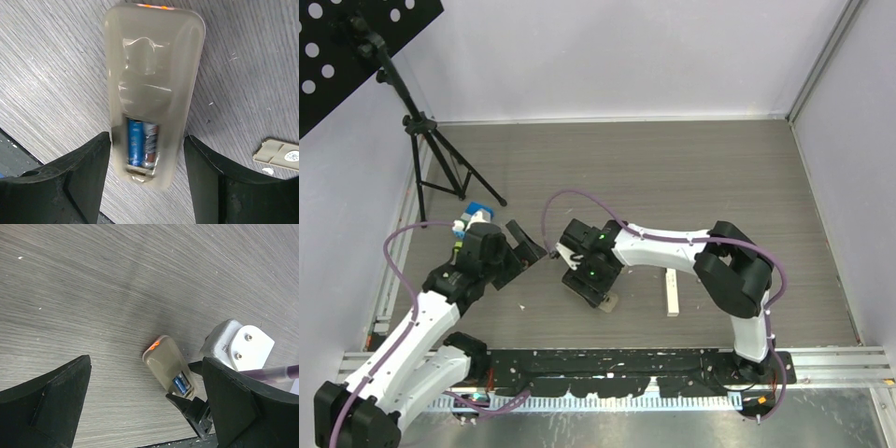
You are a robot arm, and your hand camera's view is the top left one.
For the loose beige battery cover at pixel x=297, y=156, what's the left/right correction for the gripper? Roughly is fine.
0.11 meters to the right or so.
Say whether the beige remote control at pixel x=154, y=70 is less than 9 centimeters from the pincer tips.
yes
